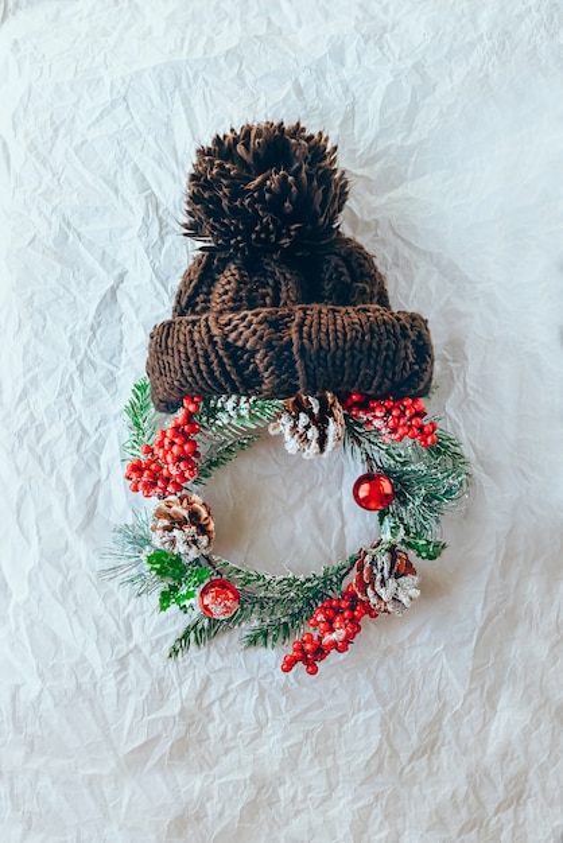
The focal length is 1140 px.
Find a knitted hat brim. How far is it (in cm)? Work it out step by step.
Location: (290, 353)
Edges: (147, 361), (430, 348)
Span in pixels = sqrt((430 - 147)**2 + (361 - 348)**2) = 283 px
Physical span ~ 22.2 cm
Distance from the camera = focal length * physical span / span in pixels = 1140 * 22.2 / 283 = 89.4 cm
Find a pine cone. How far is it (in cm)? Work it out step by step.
Location: (310, 424)
Edges: (272, 434), (342, 415)
Span in pixels = sqrt((342 - 272)**2 + (434 - 415)**2) = 73 px
Physical span ~ 6.0 cm
Distance from the camera = focal length * physical span / span in pixels = 1140 * 6.0 / 73 = 93.7 cm
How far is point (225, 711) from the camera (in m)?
1.02
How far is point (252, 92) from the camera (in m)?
1.07
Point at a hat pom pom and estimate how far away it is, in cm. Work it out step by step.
Location: (266, 190)
Edges: (187, 201), (345, 179)
Span in pixels = sqrt((345 - 187)**2 + (201 - 179)**2) = 160 px
Physical span ~ 12.8 cm
Distance from the camera = focal length * physical span / span in pixels = 1140 * 12.8 / 160 = 91.2 cm
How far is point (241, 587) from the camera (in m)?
1.01
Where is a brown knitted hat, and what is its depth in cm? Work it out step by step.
Location: (279, 284)
Edges: (225, 136), (319, 392)
Span in pixels = sqrt((319 - 225)**2 + (392 - 136)**2) = 273 px
Physical span ~ 21.9 cm
Distance from the camera = focal length * physical span / span in pixels = 1140 * 21.9 / 273 = 91.5 cm
